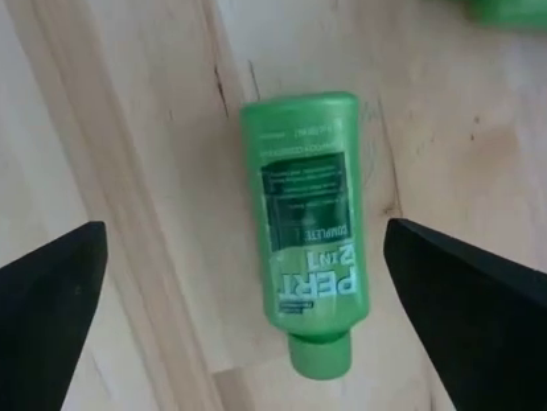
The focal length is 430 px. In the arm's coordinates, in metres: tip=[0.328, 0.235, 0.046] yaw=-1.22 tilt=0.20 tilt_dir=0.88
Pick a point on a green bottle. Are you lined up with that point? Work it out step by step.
Green bottle: at (308, 229)
Spot straight below the gripper: (259, 214)
Gap right in the image ≈ 0.015 m
Gap up in the image ≈ -0.003 m
Image right, in the arm's axes = (cos(yaw), sin(yaw)) = (cos(-1.22), sin(-1.22)) = (0.344, -0.939)
Image up, in the arm's axes = (-sin(yaw), cos(yaw)) = (0.939, 0.344)
Move = gap right × image right + gap up × image up = 0.015 × (0.344, -0.939) + (-0.003) × (0.939, 0.344) = (0.002, -0.015) m
Target = tip + move = (0.328, 0.235) + (0.002, -0.015) = (0.330, 0.220) m
Distance to move = √(0.002² + (-0.015)²) = 0.015 m
Lined up (within 0.02 m)? 0.015 < 0.02, so yes
